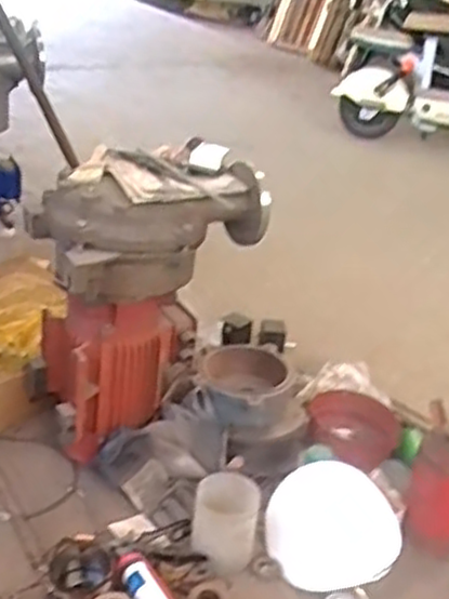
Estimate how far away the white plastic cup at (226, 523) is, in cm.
136.5
